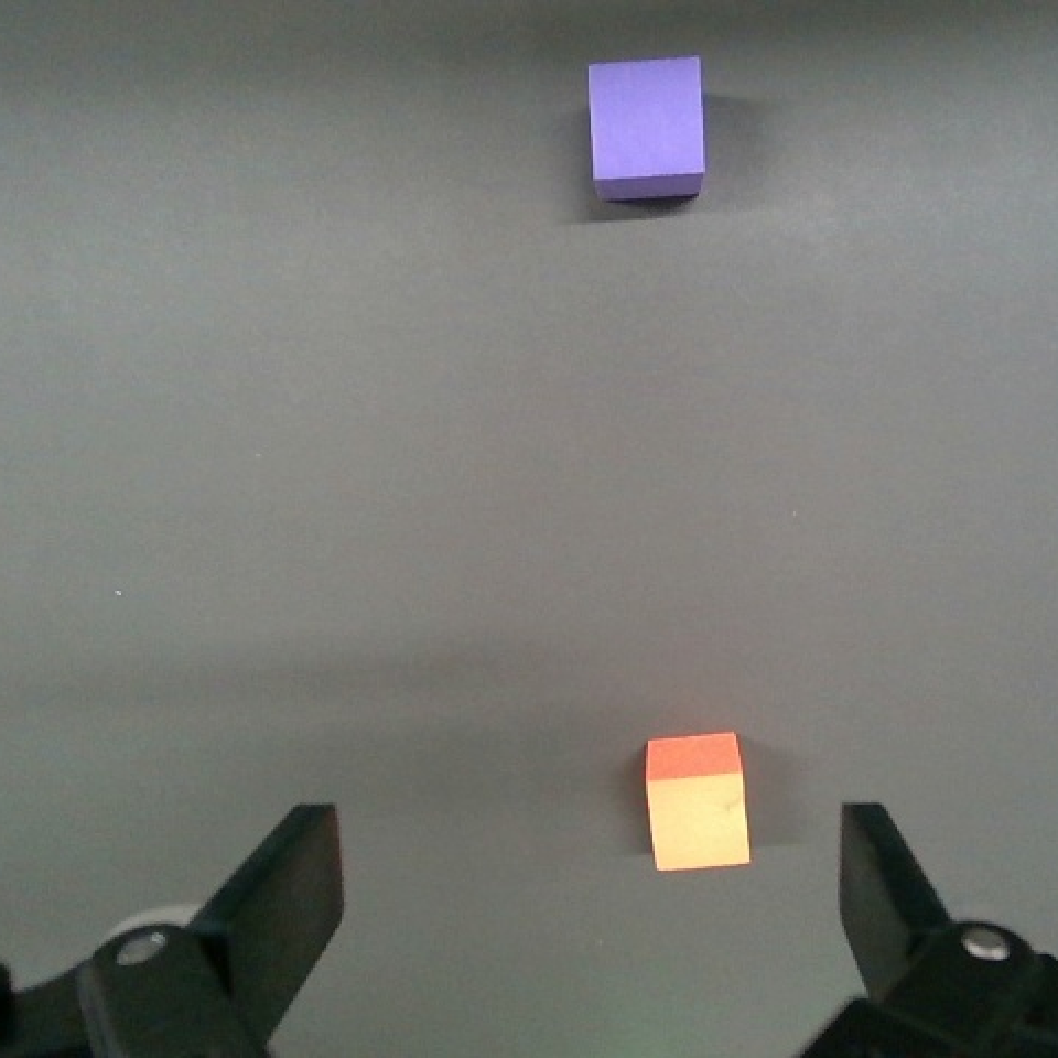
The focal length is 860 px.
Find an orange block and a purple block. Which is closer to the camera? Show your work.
Orange block: pixel (695, 803), depth ≈ 53.8 cm
Purple block: pixel (646, 126), depth ≈ 46.5 cm
Compare the depths: 46.5 < 53.8
Answer: purple block
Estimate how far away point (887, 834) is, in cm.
13.3
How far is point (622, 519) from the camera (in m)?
0.563
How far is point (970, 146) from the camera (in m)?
0.513
